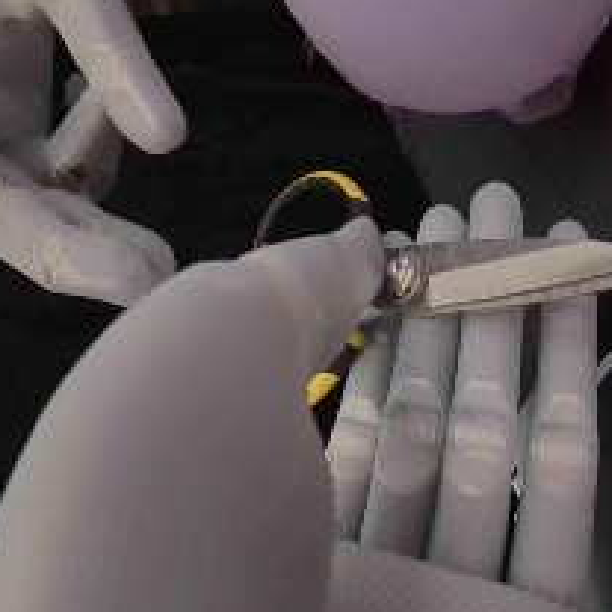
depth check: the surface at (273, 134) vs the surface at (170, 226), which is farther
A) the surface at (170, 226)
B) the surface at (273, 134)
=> B
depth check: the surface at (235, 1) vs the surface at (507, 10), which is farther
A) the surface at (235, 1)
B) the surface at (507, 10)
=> A
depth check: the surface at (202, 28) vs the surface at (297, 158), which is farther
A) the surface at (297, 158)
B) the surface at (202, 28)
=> B
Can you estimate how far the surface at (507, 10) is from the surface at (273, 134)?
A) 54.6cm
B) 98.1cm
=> B
